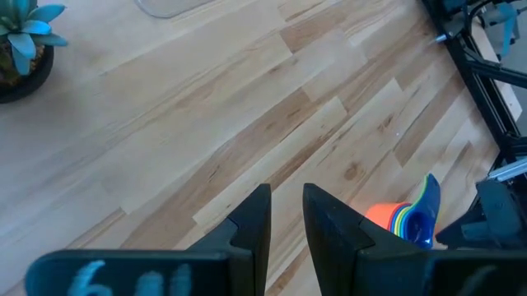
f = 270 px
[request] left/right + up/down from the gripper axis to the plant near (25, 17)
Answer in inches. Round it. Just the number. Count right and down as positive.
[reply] -7, -3
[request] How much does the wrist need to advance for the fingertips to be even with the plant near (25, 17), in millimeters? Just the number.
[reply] 105
